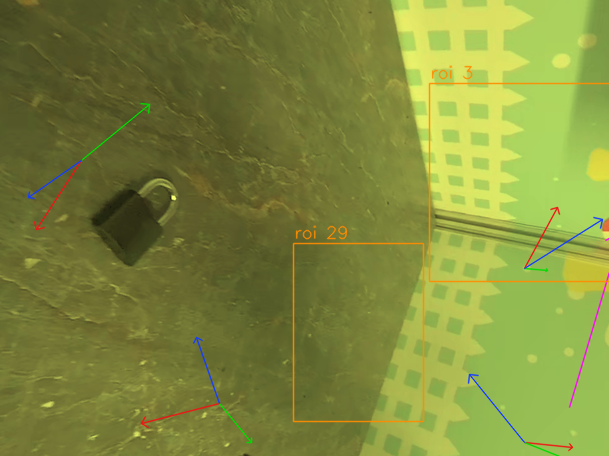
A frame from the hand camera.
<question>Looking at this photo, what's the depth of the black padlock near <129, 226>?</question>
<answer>~23.8 centimetres.</answer>
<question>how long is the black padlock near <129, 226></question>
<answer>~5.2 centimetres.</answer>
